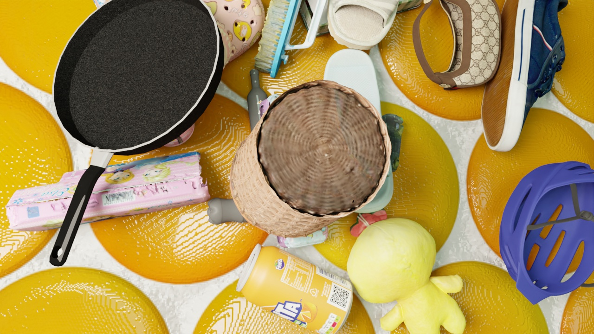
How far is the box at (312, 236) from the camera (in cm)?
59.6
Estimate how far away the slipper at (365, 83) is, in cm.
60.5
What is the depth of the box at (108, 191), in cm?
54.3
